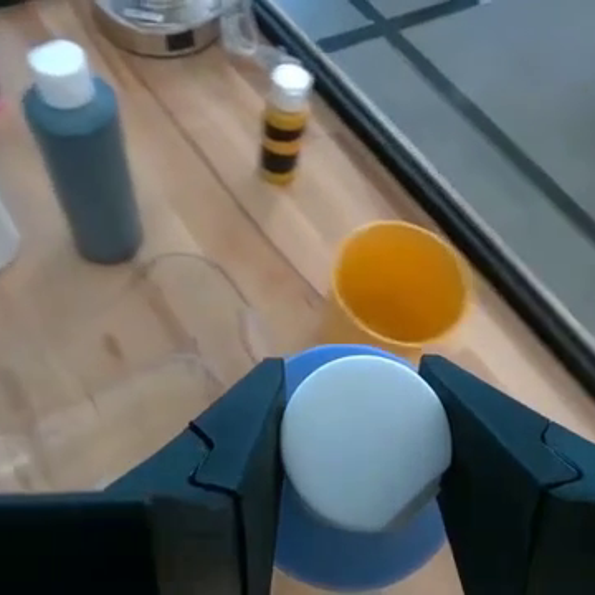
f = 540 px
### How about the blue bottle at (x=71, y=101), does it exceed 3 centimetres across? Answer yes or no.
yes

### For a 1 centimetre opening, is the white cap at (x=57, y=58) narrow enough? Answer yes or no.
no

### Please compute the straight-line distance between the orange cup at (x=402, y=278) and the blue bottle at (x=71, y=101). Round it.
about 22 centimetres

